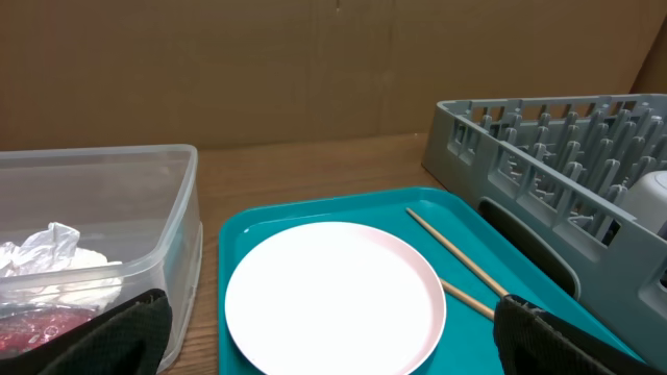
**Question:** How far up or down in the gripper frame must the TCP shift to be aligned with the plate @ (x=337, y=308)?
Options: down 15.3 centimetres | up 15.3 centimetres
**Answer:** down 15.3 centimetres

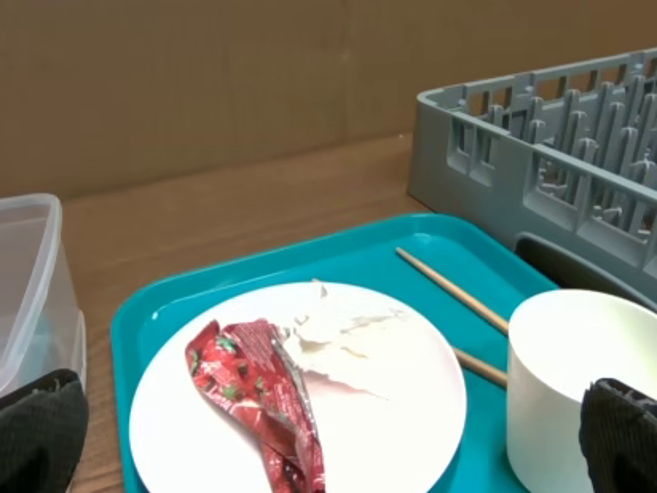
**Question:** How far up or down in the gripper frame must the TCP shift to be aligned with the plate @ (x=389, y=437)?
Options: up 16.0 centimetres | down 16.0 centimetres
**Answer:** down 16.0 centimetres

